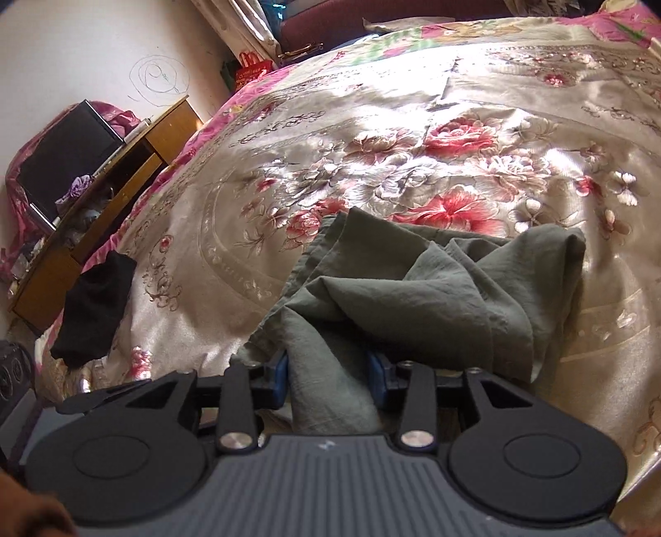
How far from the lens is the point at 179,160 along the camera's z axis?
2.763 ft

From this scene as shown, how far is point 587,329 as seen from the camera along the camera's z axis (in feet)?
0.489

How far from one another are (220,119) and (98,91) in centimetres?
120.6

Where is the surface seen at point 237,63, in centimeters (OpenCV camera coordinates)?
(-72.3, -174.0, 195.7)

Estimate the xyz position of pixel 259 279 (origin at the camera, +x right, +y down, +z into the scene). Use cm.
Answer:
(-7.0, 0.0, 31.2)

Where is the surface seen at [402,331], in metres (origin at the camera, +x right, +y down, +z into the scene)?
(0.031, 0.021, 0.122)

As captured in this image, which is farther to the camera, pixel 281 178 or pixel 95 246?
pixel 95 246

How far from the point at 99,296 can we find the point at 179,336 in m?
0.305

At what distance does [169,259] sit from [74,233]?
101.9 centimetres

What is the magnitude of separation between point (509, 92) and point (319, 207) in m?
0.356

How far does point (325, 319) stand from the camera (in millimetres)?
137

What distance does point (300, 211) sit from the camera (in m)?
0.345

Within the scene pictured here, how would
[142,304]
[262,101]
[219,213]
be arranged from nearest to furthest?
[142,304] → [219,213] → [262,101]

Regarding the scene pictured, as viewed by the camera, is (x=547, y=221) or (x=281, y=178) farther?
(x=281, y=178)

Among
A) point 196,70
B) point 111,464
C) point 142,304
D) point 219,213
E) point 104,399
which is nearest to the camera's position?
point 111,464

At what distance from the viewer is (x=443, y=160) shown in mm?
313

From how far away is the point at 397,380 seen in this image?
9.1cm

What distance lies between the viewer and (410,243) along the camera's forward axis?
0.610 ft

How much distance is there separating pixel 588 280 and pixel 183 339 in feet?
1.280

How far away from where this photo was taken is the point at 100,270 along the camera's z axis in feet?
1.700

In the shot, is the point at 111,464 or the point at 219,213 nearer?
the point at 111,464

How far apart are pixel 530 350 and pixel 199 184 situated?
0.598 meters

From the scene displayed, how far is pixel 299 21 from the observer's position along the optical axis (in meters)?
1.600
